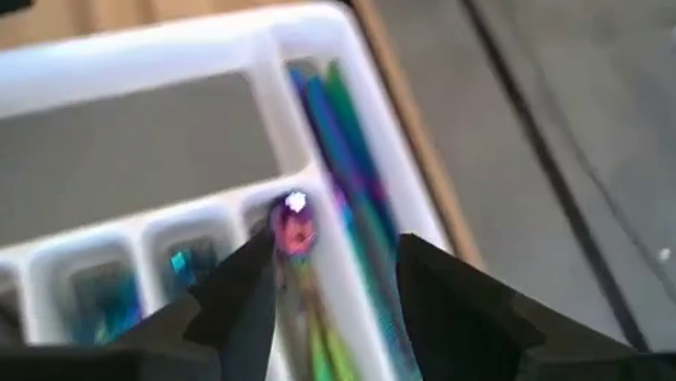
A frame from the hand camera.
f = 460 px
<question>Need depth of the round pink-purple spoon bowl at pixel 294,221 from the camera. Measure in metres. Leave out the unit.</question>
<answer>0.300</answer>
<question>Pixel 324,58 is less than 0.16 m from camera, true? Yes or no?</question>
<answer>no</answer>
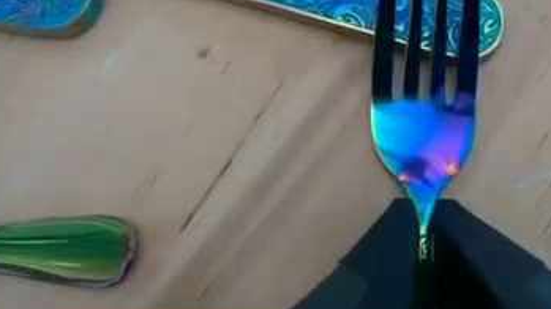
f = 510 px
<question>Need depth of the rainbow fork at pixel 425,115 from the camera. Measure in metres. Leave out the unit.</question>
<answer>0.103</answer>
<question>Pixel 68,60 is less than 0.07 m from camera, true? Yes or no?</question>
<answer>no</answer>
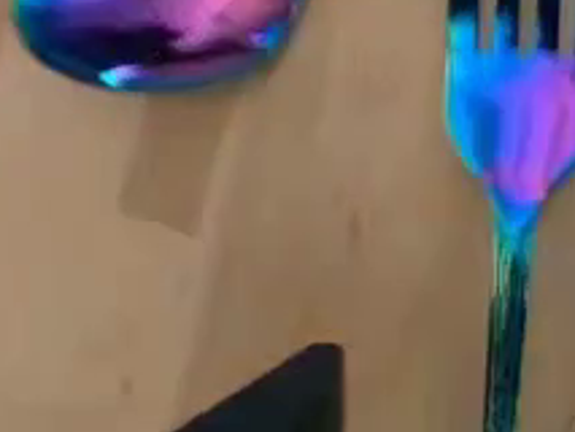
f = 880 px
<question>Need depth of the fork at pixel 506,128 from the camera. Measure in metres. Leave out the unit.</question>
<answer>0.133</answer>
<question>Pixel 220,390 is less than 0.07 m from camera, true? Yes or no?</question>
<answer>no</answer>
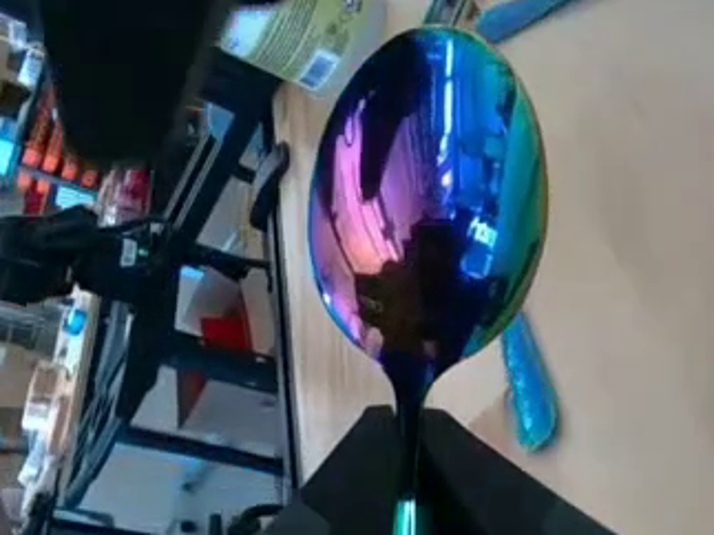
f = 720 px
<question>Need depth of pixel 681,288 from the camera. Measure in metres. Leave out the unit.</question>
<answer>0.181</answer>
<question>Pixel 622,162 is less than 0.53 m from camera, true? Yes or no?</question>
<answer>yes</answer>
